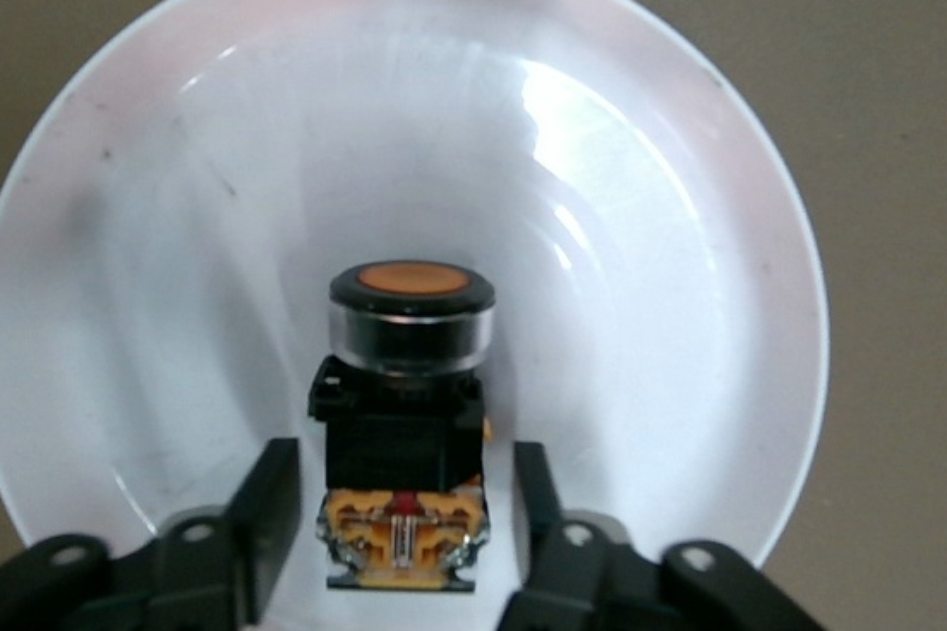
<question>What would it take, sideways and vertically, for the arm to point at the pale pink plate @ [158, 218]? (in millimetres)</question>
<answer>54 millimeters left / 66 millimeters up.</answer>
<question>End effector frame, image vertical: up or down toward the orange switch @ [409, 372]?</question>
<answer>Up.</answer>
